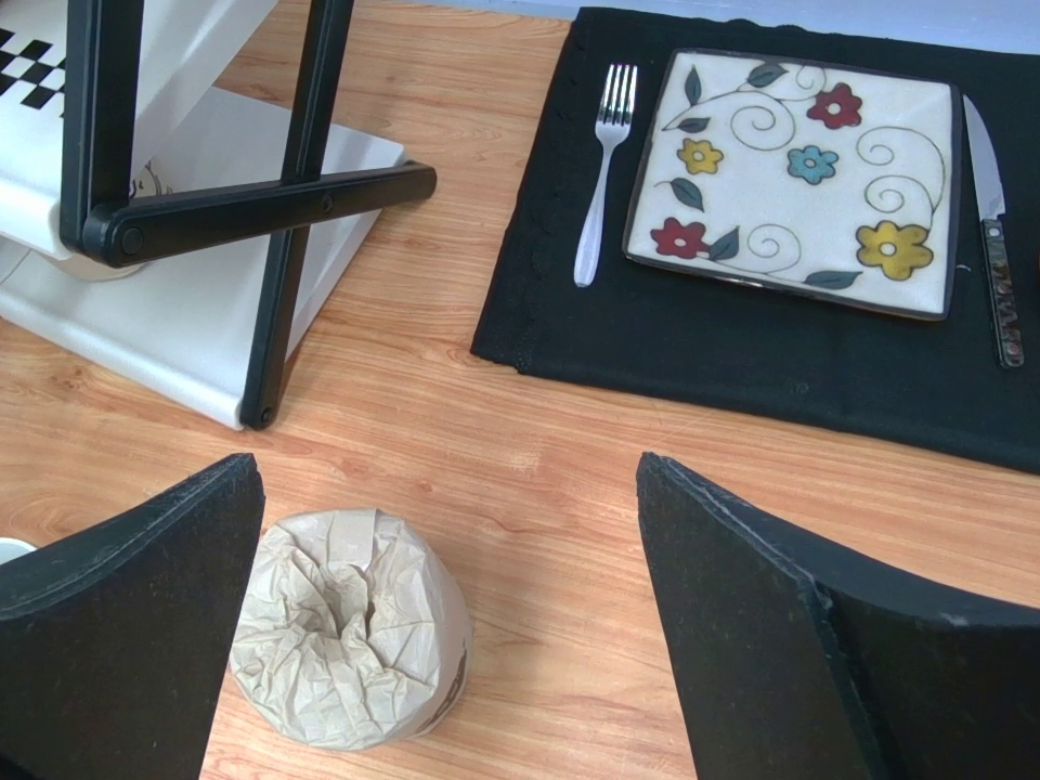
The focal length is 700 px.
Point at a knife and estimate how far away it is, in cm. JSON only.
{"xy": [980, 144], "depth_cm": 50.8}
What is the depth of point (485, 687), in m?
0.40
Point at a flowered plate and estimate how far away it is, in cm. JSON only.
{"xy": [792, 198], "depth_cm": 49.9}
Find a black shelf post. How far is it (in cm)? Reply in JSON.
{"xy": [124, 231], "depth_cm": 27.7}
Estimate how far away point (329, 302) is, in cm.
51.6
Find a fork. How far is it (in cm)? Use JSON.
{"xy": [619, 90], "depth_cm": 55.7}
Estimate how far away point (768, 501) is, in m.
0.42
